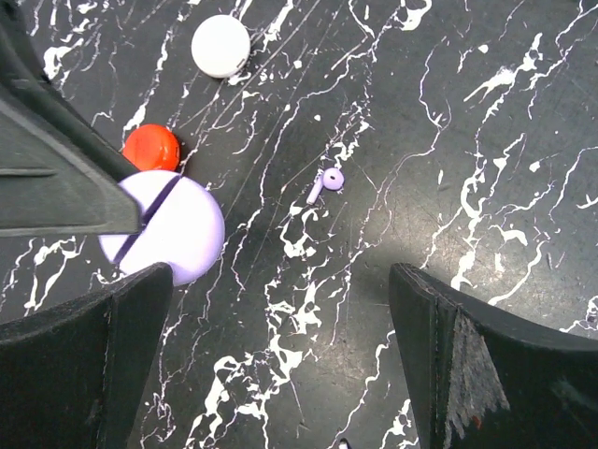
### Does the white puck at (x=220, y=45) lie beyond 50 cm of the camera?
No

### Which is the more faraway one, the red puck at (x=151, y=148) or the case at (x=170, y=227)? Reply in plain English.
Looks like the red puck.

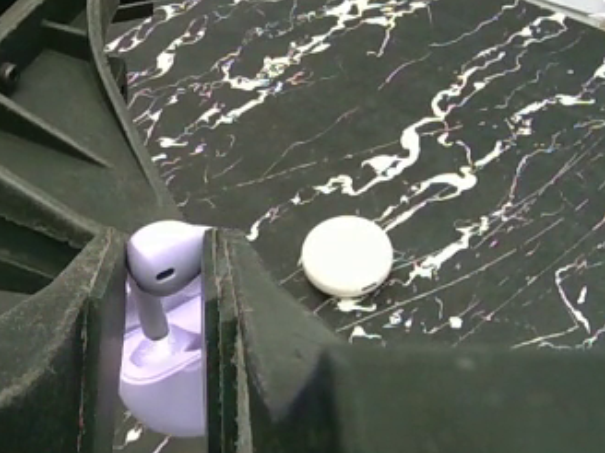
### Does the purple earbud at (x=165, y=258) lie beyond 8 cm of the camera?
Yes

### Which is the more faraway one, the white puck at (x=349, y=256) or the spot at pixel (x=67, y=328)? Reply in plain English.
Looks like the white puck at (x=349, y=256).

